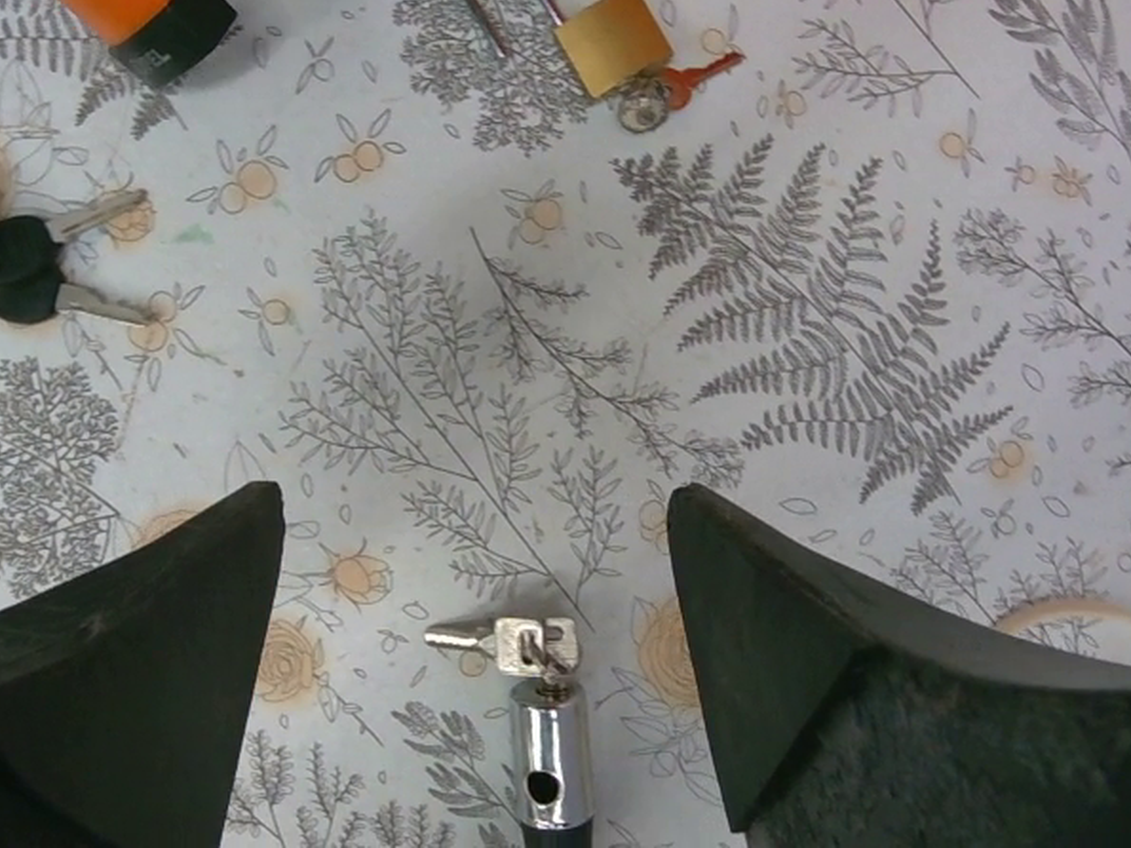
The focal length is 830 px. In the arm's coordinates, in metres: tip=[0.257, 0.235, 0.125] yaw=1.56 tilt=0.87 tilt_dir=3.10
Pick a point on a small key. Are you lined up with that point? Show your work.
Small key: at (491, 637)
Spot straight below the gripper: (467, 456)
Offset right in the image: about 0.008 m
Offset up in the image: about -0.059 m
Image right, in the arm's axes = (cos(yaw), sin(yaw)) = (cos(1.56), sin(1.56)) = (0.011, 1.000)
Image up, in the arm's axes = (-sin(yaw), cos(yaw)) = (-1.000, 0.011)
Move = offset right * image right + offset up * image up = 0.008 * (0.011, 1.000) + (-0.059) * (-1.000, 0.011) = (0.059, 0.007) m
Goal = tip + move = (0.257, 0.235) + (0.059, 0.007) = (0.316, 0.242) m
Length of the move = sqrt(0.059^2 + 0.007^2) = 0.059 m
Lined up (within 0.02 m)? 0.059 >= 0.02, so no
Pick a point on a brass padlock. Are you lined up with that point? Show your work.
Brass padlock: at (611, 42)
Spot straight below the gripper: (467, 456)
Offset right in the image: about 0.046 m
Offset up in the image: about 0.129 m
Image right, in the arm's axes = (cos(yaw), sin(yaw)) = (cos(1.56), sin(1.56)) = (0.011, 1.000)
Image up, in the arm's axes = (-sin(yaw), cos(yaw)) = (-1.000, 0.011)
Move = offset right * image right + offset up * image up = 0.046 * (0.011, 1.000) + 0.129 * (-1.000, 0.011) = (-0.128, 0.047) m
Goal = tip + move = (0.257, 0.235) + (-0.128, 0.047) = (0.129, 0.282) m
Length of the move = sqrt((-0.128)^2 + 0.047^2) = 0.136 m
Lined up (within 0.02 m)? 0.136 >= 0.02, so no
